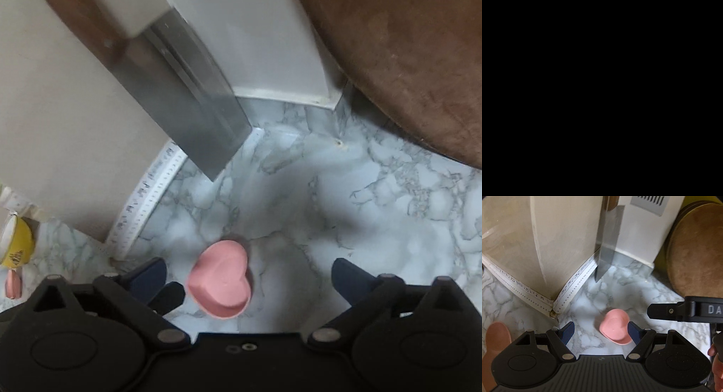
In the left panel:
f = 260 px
Input: How far does the camera sit from the big knife at (200, 110)? I need it in m. Number only.
Output: 0.282
Input: How much deeper does the spot at (196, 18) sit in the image than the spot at (45, 96)? I need it in m. Number only.
Output: 0.066
Input: How far does the big knife at (200, 110) sit from the spot at (220, 113)? I need it in m. Number only.
Output: 0.031
Input: Ranking the spot at (195, 291) and the spot at (69, 47) by distance from the camera, which comes out farther?
Output: spot at (195, 291)
Input: Check the photo: how much farther is the spot at (220, 113) than the spot at (143, 63)? I need it in m. Number only.
Output: 0.092
Input: need distance the spot at (69, 47) to the spot at (196, 18)
I need it in m. Number only.
Output: 0.135
Input: At what distance from the camera does the spot at (208, 79) appear? I need it in m. Number only.
Output: 0.274
